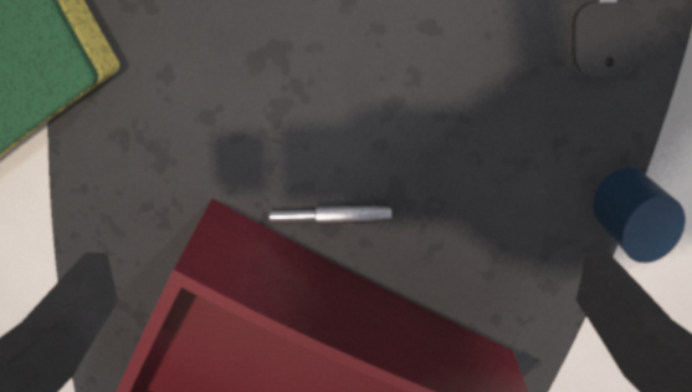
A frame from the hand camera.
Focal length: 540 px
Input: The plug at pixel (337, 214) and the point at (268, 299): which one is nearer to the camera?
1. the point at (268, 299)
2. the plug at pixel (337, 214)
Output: 1
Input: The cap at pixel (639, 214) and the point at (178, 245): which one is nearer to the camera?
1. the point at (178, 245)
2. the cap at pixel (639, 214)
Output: 2
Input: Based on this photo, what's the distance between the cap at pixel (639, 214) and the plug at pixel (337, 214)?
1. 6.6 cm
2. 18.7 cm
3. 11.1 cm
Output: 3
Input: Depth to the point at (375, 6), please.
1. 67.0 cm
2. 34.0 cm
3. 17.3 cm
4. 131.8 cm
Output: 3
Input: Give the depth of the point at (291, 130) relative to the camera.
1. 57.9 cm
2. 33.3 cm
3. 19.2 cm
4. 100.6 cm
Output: 3
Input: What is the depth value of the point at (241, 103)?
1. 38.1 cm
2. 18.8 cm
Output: 2
